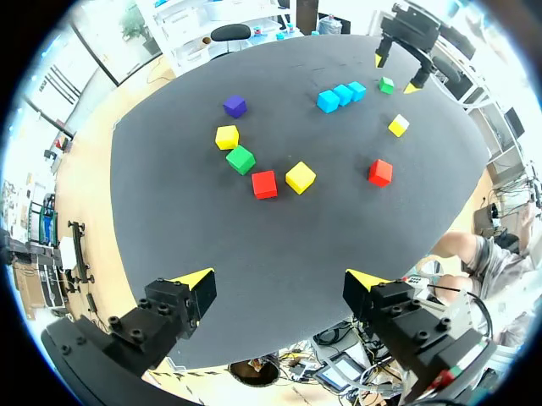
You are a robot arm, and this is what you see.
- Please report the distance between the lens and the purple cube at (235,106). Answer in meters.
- about 0.276 m
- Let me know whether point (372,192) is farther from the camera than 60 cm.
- no
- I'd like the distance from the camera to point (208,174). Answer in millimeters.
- about 279 mm
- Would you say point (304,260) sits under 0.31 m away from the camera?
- yes
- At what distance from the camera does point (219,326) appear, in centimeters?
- about 22.5 cm
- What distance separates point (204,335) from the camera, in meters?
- about 0.221 m
